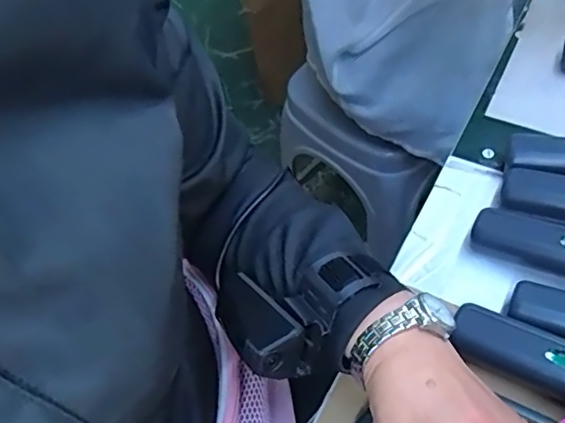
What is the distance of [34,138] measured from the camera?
197mm

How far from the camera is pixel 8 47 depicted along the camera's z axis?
184 mm

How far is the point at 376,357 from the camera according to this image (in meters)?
0.272

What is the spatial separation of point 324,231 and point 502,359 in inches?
5.74

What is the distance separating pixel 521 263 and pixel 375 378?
0.598 feet

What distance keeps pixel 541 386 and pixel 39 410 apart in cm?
28.1

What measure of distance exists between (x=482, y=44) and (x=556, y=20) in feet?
0.426

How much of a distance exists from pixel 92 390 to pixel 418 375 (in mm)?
143

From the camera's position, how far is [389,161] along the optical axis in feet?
2.985

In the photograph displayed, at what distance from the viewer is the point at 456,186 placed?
1.489 feet

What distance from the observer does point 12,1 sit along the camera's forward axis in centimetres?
18.1

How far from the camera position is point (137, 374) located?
22.0 cm

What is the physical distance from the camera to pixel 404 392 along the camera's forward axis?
0.252m

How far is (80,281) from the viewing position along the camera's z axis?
7.86 inches

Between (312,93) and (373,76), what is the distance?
0.212 m

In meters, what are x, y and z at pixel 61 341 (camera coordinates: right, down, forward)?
(-0.072, 0.045, 0.198)

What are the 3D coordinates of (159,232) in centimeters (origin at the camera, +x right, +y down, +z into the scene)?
(-4.5, 1.0, 22.5)

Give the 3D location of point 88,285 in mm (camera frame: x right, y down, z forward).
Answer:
(-63, 27, 202)
